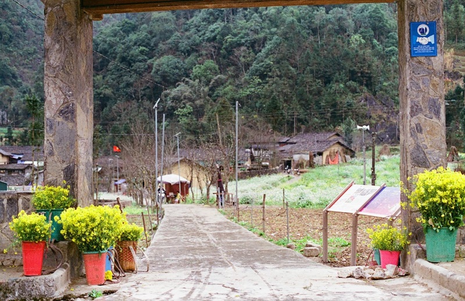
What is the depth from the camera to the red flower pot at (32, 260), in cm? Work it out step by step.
Edge pixels: (33, 241), (33, 276)
Real span parallel to the image plane ≈ 37.7 cm
Span in pixels = 276 - 241 = 35 px
Focal length ≈ 530 px
Depth = focal length * real span / span in pixels = 530 * 37.7 / 35 = 570.9 cm
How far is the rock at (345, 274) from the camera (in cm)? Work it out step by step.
Edge pixels: (337, 274), (352, 274)
Real span parallel to the image plane ≈ 19.6 cm
Span in pixels = 352 - 337 = 15 px
Depth = focal length * real span / span in pixels = 530 * 19.6 / 15 = 692.5 cm
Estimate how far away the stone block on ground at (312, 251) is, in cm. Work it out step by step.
Edge pixels: (302, 251), (319, 252)
Real span parallel to the image plane ≈ 34.0 cm
Span in pixels = sqrt((319 - 302)^2 + (252 - 251)^2) = 17 px
Depth = focal length * real span / span in pixels = 530 * 34.0 / 17 = 1060.0 cm
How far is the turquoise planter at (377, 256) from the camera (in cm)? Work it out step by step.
Edge pixels: (376, 248), (378, 265)
Real span parallel to the image plane ≈ 22.9 cm
Span in pixels = sqrt((378 - 376)^2 + (265 - 248)^2) = 17 px
Depth = focal length * real span / span in pixels = 530 * 22.9 / 17 = 713.9 cm
